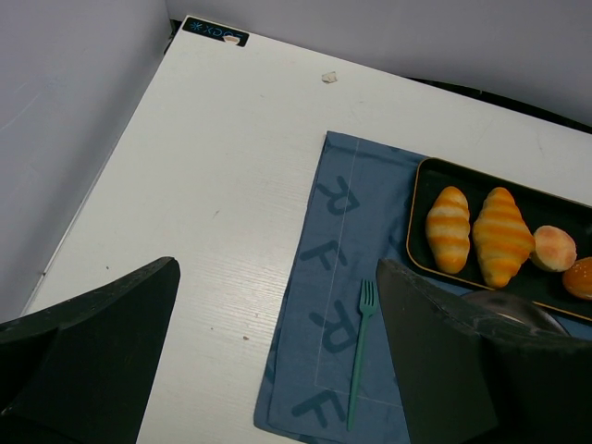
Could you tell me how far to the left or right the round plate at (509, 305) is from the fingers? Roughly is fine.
Maybe 29 cm right.
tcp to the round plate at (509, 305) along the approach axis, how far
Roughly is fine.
It's 13 cm.
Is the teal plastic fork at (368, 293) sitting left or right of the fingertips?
Right, no doubt.
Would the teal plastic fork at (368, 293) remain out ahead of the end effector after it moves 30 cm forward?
no
